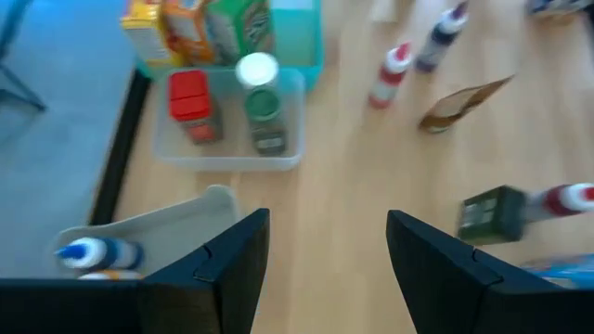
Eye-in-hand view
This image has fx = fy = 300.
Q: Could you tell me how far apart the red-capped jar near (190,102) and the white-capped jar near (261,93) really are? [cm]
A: about 9.0 cm
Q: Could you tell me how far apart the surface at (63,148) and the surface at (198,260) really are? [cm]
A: about 160.7 cm
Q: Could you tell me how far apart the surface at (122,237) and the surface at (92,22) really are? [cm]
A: about 167.5 cm
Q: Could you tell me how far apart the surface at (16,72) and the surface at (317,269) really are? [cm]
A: about 183.8 cm
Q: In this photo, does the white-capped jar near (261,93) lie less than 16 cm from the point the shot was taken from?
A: no
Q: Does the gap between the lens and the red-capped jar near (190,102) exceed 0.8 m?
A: no
